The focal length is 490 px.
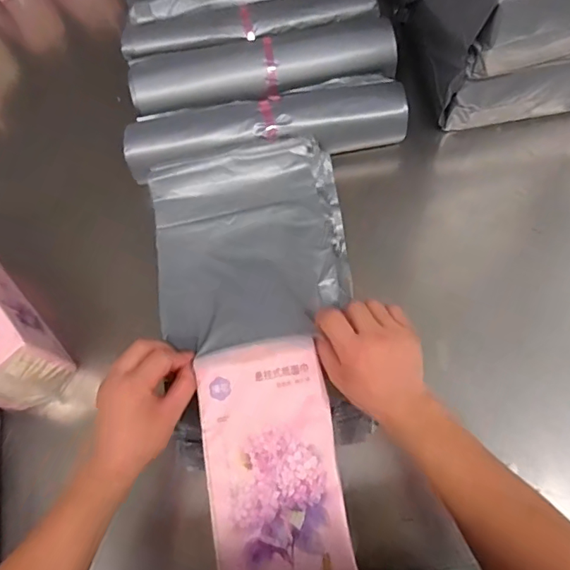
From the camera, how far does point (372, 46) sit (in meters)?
0.715

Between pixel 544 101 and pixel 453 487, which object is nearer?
pixel 453 487

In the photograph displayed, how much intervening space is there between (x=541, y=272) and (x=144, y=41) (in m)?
0.799

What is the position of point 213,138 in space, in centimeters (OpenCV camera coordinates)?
(-10.0, -20.7, 67.7)

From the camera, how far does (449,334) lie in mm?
1097

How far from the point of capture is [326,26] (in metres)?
0.748

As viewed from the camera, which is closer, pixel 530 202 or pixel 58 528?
pixel 58 528

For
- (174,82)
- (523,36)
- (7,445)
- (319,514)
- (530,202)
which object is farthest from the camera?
(530,202)

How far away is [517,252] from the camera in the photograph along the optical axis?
94.3cm

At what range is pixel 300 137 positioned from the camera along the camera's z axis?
2.186 feet

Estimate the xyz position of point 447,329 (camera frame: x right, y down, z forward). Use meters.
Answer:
(0.364, 0.097, 1.099)

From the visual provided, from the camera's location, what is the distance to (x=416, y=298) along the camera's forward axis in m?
1.127

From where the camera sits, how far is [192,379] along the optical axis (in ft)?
1.669

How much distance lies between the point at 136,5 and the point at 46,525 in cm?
77.6

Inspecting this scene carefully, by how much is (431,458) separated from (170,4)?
80.6cm

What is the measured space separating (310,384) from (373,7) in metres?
0.597

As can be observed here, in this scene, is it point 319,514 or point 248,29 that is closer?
point 319,514

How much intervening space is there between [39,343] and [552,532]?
0.534 metres

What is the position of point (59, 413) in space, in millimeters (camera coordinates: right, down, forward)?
(-302, 170, 680)

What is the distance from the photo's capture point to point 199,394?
0.512 meters

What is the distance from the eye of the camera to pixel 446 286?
1082 millimetres

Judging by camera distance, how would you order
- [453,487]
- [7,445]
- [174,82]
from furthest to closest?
1. [174,82]
2. [7,445]
3. [453,487]

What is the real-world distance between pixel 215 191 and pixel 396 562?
1.623 ft
